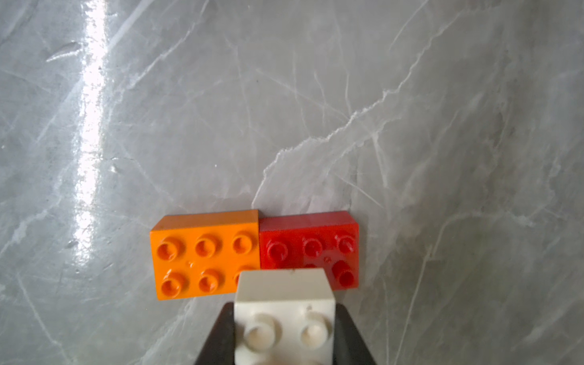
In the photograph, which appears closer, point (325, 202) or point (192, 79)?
point (192, 79)

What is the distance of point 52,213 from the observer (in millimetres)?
128

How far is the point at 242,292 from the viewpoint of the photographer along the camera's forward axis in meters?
0.089

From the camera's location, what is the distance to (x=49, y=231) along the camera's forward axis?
130mm

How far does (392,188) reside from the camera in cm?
15.1

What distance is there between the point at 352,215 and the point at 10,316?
182 mm

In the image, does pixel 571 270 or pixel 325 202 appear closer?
pixel 325 202

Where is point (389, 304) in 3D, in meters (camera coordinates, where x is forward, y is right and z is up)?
(0.166, 0.058, -0.067)

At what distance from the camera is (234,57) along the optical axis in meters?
0.125

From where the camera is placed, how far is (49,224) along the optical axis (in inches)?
5.08

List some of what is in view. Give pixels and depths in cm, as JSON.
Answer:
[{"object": "red brick", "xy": [309, 250], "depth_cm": 12.8}, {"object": "white brick", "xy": [284, 325], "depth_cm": 8.5}, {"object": "orange brick", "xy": [206, 259], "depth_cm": 12.3}]

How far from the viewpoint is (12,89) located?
115mm

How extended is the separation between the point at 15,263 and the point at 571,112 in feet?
1.011

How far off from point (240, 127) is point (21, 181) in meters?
0.105

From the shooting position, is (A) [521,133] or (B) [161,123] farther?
(A) [521,133]

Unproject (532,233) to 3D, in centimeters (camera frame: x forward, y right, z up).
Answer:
(17.0, 14.8, -2.9)

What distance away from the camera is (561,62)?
14.9 cm
